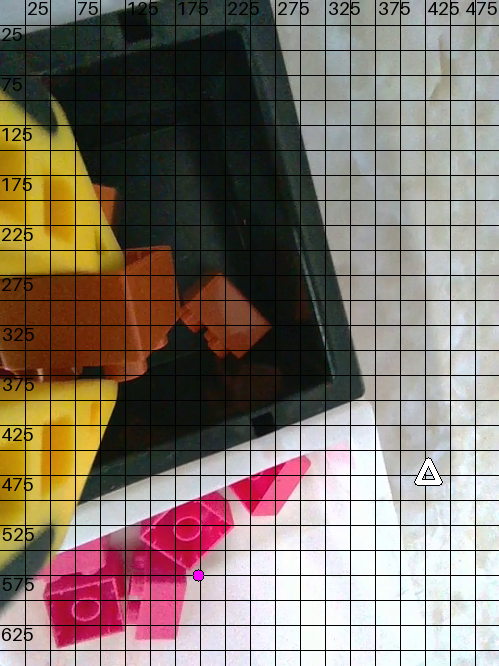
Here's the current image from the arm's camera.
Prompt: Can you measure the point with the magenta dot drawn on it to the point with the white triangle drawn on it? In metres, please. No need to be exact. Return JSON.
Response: {"value_m": 0.15}

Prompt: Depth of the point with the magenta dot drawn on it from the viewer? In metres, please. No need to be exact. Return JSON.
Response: {"value_m": 0.22}

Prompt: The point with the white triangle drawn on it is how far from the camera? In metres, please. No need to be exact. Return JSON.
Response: {"value_m": 0.24}

